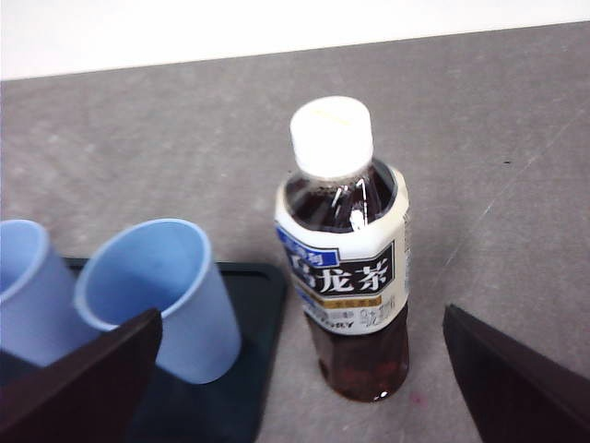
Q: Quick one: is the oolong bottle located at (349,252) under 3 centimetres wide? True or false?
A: false
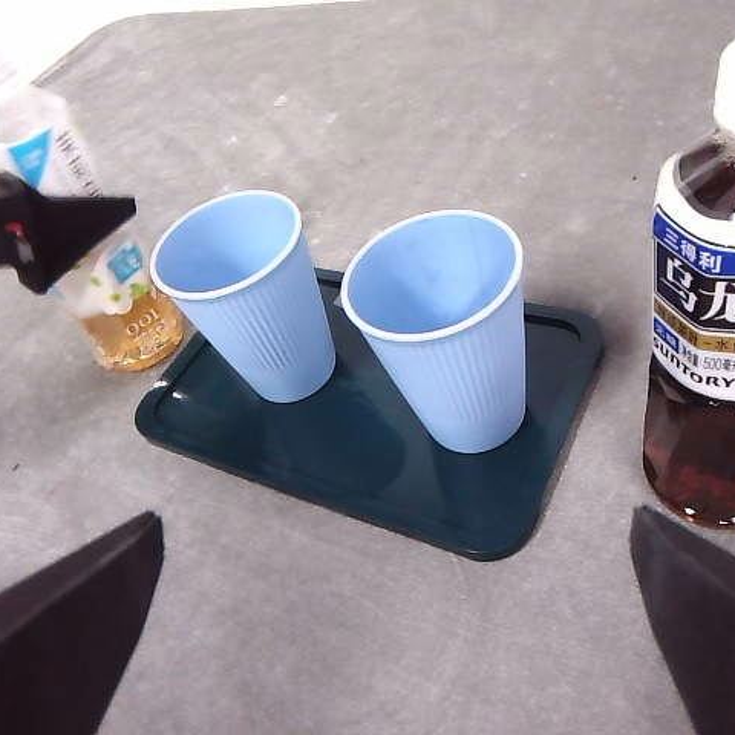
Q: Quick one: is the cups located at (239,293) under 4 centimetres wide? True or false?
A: false
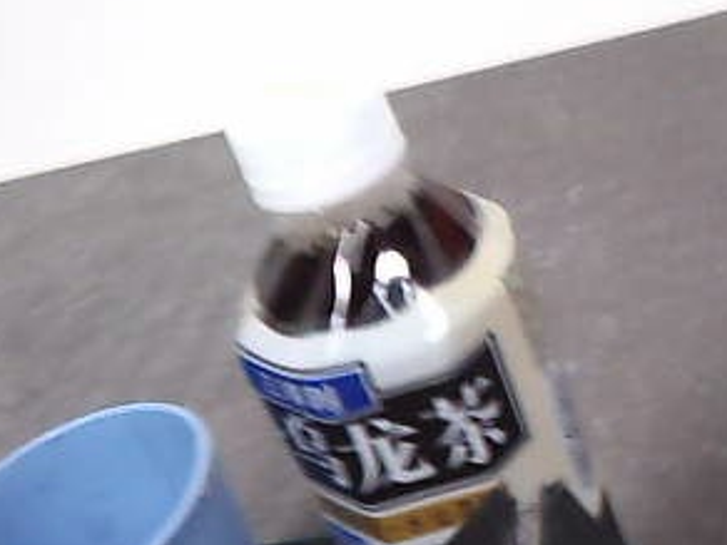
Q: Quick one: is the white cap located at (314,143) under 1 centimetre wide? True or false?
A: false
